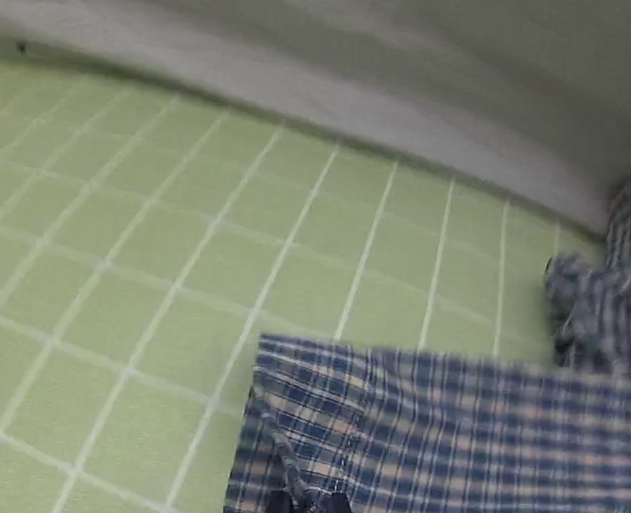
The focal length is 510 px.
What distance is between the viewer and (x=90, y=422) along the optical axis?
0.179m

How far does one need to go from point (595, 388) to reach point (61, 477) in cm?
22.2

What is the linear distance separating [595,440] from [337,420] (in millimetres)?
114

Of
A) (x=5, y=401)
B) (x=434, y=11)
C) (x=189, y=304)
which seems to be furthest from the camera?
(x=434, y=11)

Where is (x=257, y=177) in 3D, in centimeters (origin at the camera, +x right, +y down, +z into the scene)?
(-3.3, -4.7, 29.4)

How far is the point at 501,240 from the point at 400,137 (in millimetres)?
93

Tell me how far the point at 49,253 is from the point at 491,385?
21.8 centimetres

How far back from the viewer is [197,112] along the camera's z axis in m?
0.332

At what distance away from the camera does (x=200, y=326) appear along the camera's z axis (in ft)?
0.721

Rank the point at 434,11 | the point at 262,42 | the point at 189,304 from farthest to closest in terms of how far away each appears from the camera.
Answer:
the point at 262,42, the point at 434,11, the point at 189,304

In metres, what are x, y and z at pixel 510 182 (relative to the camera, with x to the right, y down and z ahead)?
(0.130, -0.055, 0.323)

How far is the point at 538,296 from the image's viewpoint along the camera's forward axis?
27.7cm

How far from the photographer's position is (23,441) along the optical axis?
0.167 meters

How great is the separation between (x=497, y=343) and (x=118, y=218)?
0.209 metres

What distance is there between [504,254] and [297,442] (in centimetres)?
19.7

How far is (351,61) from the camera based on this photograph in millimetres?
308

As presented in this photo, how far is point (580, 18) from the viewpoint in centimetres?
22.5

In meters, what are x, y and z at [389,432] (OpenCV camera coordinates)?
(0.027, 0.061, 0.169)

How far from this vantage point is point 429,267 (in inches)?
10.72

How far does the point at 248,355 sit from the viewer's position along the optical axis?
214mm

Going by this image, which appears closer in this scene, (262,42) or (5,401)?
(5,401)

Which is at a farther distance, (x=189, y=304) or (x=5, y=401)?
(x=189, y=304)

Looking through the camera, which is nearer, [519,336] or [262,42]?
[519,336]
